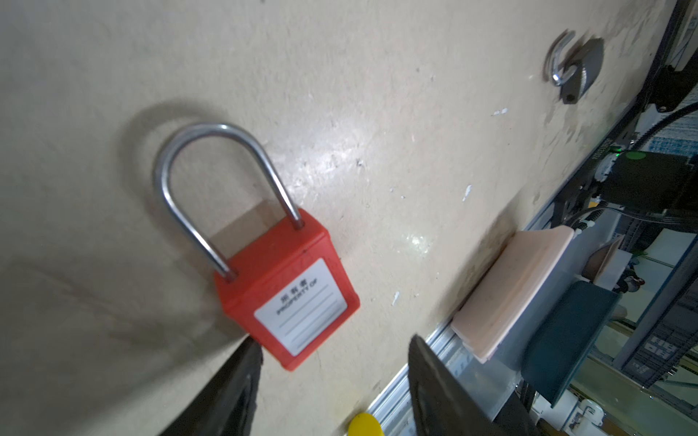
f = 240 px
(1) Suppose the arm on whichever side of the frame is closer handles the small black padlock at x=578, y=68. Is that the left-side arm? Return JSON.
Solution: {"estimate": "no"}
(2) If crop_x is updated from the red padlock at x=291, y=298's center x to the small black padlock at x=578, y=68's center x, does the crop move toward the left or right? Return JSON.
Solution: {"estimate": "right"}
(3) If a background remover erased everything farther away than the nearer of the small black padlock at x=578, y=68 and the red padlock at x=291, y=298, would the small black padlock at x=578, y=68 survive? Return JSON.
Solution: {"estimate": "no"}
